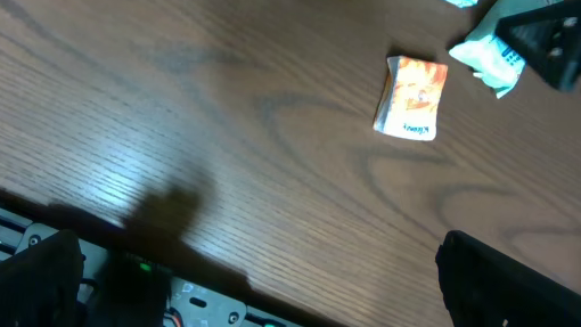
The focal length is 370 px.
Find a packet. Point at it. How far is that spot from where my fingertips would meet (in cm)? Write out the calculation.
Where the fingertips would meet: pixel (252, 253), depth ≈ 9.5 cm
Packet: pixel (417, 76), depth ≈ 33.6 cm
Forward = object depth − fingertip depth = 33.6 − 9.5 = 24.1 cm
Right of the fingertips ≈ 14.8 cm
Down from the fingertips ≈ -7.6 cm
Total distance = √(forward² + right² + down²) = √(24.1² + 14.8² + (-7.6)²) = 29.3 cm
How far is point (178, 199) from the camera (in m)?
0.341
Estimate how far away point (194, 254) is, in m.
0.347
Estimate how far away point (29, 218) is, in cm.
31.6
